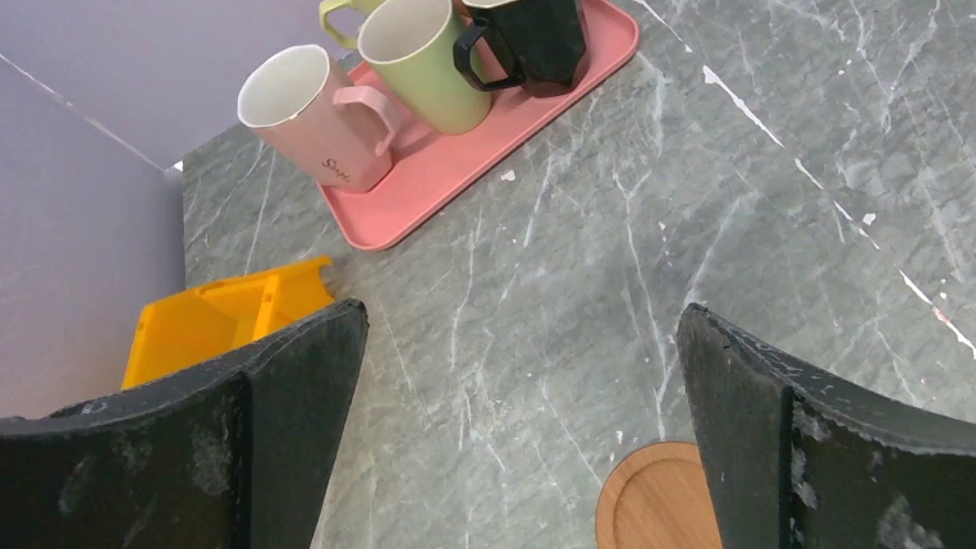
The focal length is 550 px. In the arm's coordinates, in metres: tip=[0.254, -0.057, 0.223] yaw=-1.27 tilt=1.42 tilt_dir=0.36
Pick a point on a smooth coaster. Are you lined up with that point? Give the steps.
Smooth coaster: at (653, 497)
Going straight down, the gripper lands at: (643, 446)
Gap right in the image: about 0.004 m
Gap up in the image: about -0.027 m
Image right, in the arm's axes = (cos(yaw), sin(yaw)) = (cos(-1.27), sin(-1.27)) = (0.296, -0.955)
Image up, in the arm's axes = (-sin(yaw), cos(yaw)) = (0.955, 0.296)
Move = gap right * image right + gap up * image up = 0.004 * (0.296, -0.955) + (-0.027) * (0.955, 0.296) = (-0.025, -0.012) m
Goal = tip + move = (0.254, -0.057) + (-0.025, -0.012) = (0.229, -0.069) m
Distance to move = sqrt((-0.025)^2 + (-0.012)^2) = 0.028 m
Lined up (within 0.02 m)? 0.028 >= 0.02, so no
